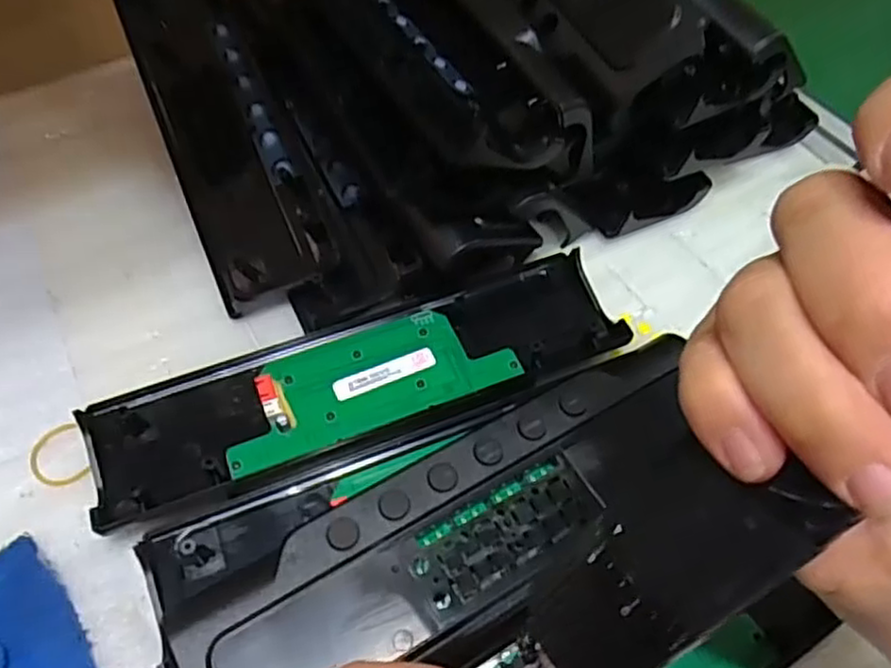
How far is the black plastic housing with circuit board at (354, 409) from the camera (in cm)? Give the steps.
Endpoints: (90, 510), (634, 336)
Real span: about 26.8 cm
Span in pixels = sqrt((634 - 90)^2 + (510 - 336)^2) = 571 px
Focal length: about 700 px
Distance from the camera = focal length * real span / span in pixels = 700 * 26.8 / 571 = 32.9 cm
